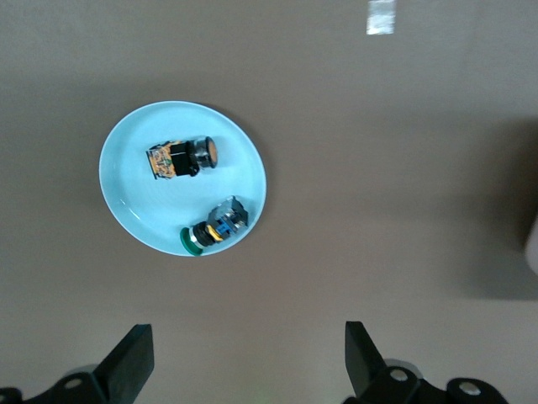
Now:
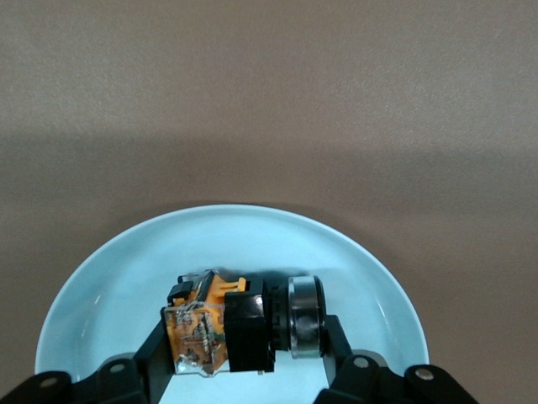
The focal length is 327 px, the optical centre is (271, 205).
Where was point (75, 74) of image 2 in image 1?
[104, 42]
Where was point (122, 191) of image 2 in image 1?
[129, 98]
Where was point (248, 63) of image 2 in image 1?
[182, 37]
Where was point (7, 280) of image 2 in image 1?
[80, 141]
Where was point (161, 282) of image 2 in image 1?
[150, 141]
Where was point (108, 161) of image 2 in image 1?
[122, 83]
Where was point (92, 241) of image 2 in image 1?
[117, 122]
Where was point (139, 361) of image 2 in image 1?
on the gripper
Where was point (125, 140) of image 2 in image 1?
[129, 73]
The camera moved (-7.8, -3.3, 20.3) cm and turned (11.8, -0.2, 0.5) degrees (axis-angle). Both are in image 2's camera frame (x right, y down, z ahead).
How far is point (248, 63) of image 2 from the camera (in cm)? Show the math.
Match in image 1: (182, 37)
Lens distortion: small
Corrected for the turn = (182, 37) rotated by (-11.8, 0.2, -0.5) degrees = (189, 116)
Shift in x = 189 − 248 = -59 px
Pixels from centre = 189 − 271 = -82 px
Depth = (focal length × move right − pixels from centre × move ahead) ÷ shift = (327 × (-7.8) − (-82) × 20.3) ÷ (-59) = (-2550.6 − (-1664.6)) ÷ (-59) = -886 ÷ (-59) = 15.0 cm
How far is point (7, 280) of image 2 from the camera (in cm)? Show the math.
Match in image 1: (80, 141)
Lens distortion: small
Corrected for the turn = (80, 141) rotated by (-11.8, 0.2, -0.5) degrees = (85, 211)
Shift in x = 85 − 7 = 78 px
Pixels from centre = 85 − 271 = -186 px
Depth = (focal length × move right − pixels from centre × move ahead) ÷ shift = (327 × (-7.8) − (-186) × 20.3) ÷ 78 = (-2550.6 − (-3775.8)) ÷ 78 = 1225.2 ÷ 78 = 15.7 cm
